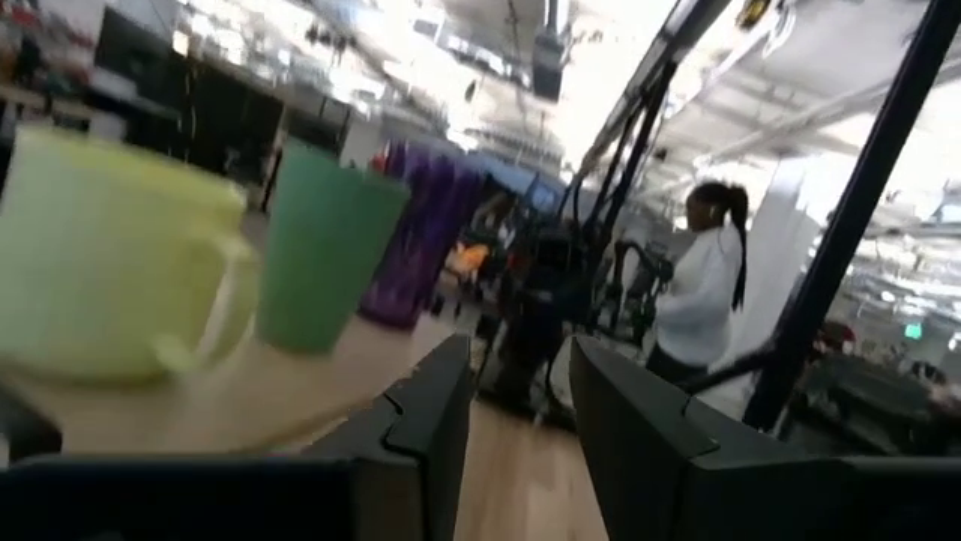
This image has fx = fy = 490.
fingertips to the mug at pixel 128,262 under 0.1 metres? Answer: No
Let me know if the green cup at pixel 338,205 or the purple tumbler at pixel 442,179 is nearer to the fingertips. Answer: Closest is the green cup.
